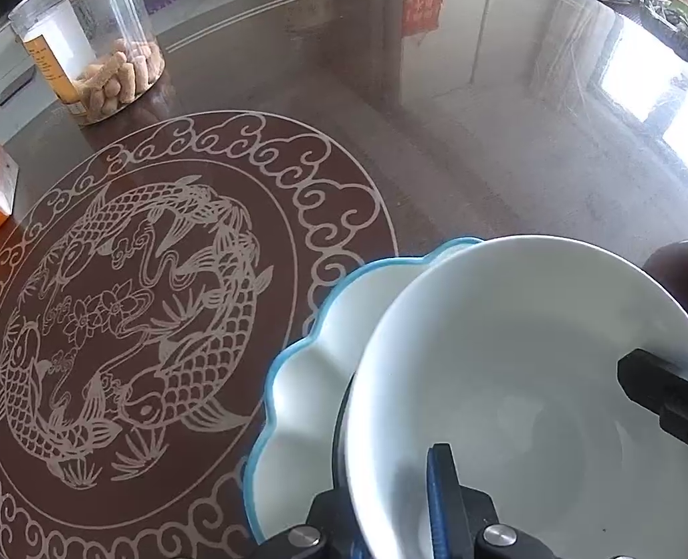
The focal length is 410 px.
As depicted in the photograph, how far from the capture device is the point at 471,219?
227 mm

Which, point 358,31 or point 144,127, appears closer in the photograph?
point 144,127

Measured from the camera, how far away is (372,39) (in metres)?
0.33

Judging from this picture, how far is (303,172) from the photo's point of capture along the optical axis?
25.4cm

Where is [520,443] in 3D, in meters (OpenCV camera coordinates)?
(0.056, 0.052, 0.115)

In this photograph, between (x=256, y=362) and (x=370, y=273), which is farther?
(x=256, y=362)

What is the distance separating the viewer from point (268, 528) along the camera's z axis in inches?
4.56

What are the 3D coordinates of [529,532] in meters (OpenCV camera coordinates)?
(0.058, 0.079, 0.102)

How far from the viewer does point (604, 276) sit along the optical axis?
0.345 feet

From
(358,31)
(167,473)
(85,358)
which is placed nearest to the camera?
(167,473)

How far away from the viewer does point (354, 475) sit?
7.9cm

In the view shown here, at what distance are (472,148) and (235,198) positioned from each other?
0.505 ft

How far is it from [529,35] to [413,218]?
28.1cm

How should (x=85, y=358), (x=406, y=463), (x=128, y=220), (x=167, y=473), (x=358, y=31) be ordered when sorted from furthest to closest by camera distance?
(x=358, y=31) → (x=128, y=220) → (x=85, y=358) → (x=167, y=473) → (x=406, y=463)

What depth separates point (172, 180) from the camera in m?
0.27

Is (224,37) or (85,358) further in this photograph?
(224,37)

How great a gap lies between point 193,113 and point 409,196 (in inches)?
7.64

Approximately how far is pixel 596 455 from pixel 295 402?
0.11 metres

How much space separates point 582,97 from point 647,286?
267 millimetres

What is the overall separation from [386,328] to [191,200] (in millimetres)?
201

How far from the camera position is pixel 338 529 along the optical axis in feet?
0.25

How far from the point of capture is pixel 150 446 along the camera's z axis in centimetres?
18.3

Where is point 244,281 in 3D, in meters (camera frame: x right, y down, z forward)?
(-0.054, 0.000, 0.221)
